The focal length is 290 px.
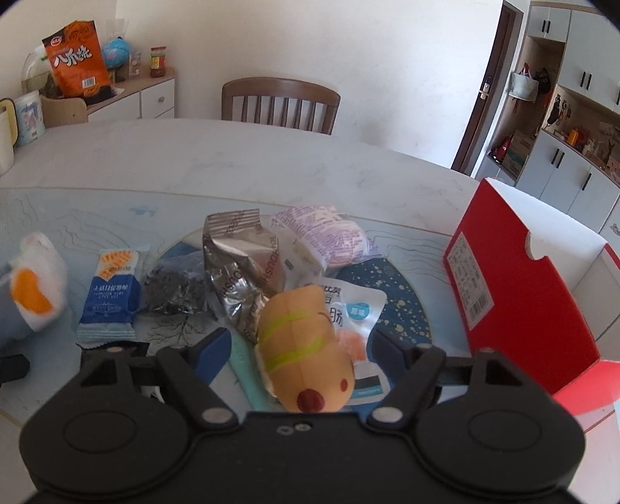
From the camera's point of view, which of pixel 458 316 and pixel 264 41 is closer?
pixel 458 316

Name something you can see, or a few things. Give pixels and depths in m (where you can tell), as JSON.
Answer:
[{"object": "red box", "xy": [519, 295], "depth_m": 0.168}, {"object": "white pouch", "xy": [360, 310], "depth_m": 0.208}, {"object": "blue-and-white packet", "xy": [111, 295], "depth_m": 0.181}, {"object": "dark clear bag", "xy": [174, 289]}, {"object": "teal stick", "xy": [244, 368], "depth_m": 0.173}, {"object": "tan plush toy", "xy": [306, 349], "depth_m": 0.119}]

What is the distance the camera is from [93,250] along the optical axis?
22.7 centimetres

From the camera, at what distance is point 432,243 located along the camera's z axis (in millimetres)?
325

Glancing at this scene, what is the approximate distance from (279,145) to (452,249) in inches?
12.84

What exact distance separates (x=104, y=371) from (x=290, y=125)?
3.881 ft

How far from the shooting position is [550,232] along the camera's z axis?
0.839 feet

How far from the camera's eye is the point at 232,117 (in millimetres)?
997

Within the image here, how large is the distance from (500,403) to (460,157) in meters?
3.361

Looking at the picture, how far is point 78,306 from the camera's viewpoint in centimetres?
18.1

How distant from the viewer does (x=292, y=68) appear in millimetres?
950

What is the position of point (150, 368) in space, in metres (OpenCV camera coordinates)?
(-0.045, 0.031, 0.073)

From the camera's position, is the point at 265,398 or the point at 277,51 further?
the point at 277,51

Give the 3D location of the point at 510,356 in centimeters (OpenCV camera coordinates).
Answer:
(15.0, 6.6, 16.2)

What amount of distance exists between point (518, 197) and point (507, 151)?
2.692 meters

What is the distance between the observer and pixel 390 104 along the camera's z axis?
1035mm

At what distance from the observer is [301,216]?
0.246m

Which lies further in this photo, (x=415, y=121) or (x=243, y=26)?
(x=415, y=121)
